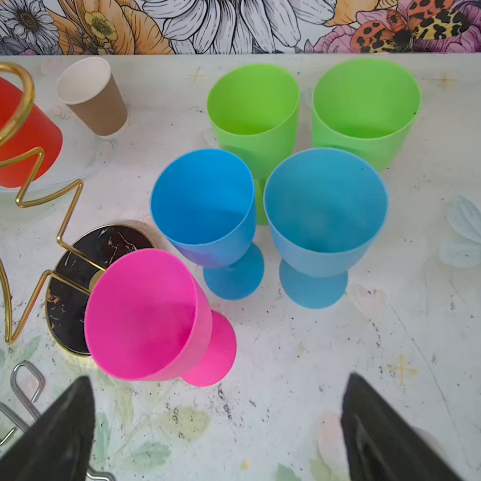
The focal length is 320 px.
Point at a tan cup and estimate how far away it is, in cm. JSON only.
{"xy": [86, 88], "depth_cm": 49.7}
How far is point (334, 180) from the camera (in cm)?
27.0
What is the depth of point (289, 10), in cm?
50.9
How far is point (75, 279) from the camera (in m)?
0.41
